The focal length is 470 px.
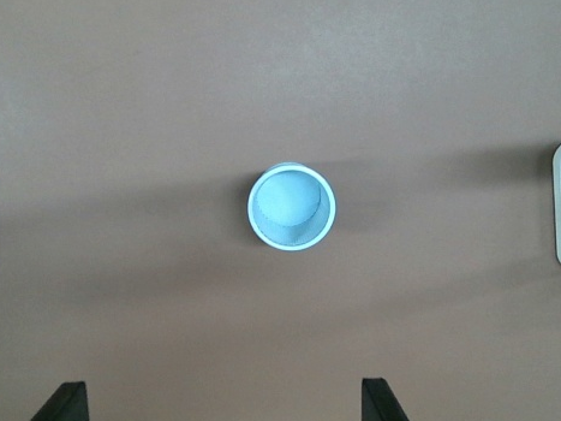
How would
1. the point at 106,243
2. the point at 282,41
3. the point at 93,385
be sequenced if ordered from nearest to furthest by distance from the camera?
the point at 282,41
the point at 106,243
the point at 93,385

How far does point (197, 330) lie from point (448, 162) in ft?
1.257

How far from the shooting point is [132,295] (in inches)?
23.66

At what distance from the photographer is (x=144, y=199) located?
0.576m

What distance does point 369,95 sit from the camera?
0.556 meters

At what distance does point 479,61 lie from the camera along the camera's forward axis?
0.551m

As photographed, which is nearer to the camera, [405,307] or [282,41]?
[282,41]

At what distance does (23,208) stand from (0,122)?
110 mm

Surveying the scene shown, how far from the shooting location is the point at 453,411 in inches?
25.31

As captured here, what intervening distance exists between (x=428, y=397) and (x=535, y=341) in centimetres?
15.8

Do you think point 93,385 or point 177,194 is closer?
point 177,194

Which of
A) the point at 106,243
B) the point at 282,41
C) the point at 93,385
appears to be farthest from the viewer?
the point at 93,385

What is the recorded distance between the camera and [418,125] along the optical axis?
565mm

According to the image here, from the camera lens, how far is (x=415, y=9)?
21.19 inches

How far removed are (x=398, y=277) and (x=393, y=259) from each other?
25 millimetres

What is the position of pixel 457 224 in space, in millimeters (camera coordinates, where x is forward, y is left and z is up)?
(590, -219, -17)

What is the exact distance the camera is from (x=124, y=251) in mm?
589

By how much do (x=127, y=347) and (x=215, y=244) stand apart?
19.0 centimetres

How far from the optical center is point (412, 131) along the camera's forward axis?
0.566 m

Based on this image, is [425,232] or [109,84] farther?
[425,232]

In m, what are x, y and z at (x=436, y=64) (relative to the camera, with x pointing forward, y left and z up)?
(0.551, -0.181, 0.169)

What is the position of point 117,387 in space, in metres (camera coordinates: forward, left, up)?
(0.628, 0.227, -0.246)

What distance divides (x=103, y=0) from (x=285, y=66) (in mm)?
223
